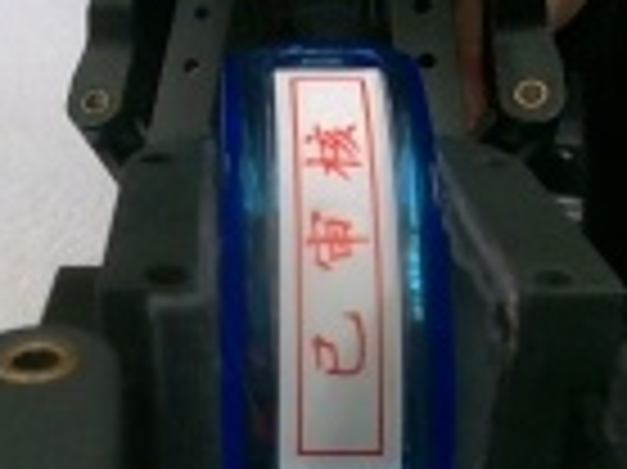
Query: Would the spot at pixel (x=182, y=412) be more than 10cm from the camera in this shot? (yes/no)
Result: No.
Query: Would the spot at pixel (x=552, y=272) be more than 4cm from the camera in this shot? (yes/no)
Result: Yes.
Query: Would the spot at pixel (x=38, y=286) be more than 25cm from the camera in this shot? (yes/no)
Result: Yes.
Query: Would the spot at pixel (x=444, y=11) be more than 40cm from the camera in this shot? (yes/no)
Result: No.
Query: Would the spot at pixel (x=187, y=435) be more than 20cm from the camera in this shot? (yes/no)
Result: No.
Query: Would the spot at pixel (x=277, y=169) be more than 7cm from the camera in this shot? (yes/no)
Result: Yes.
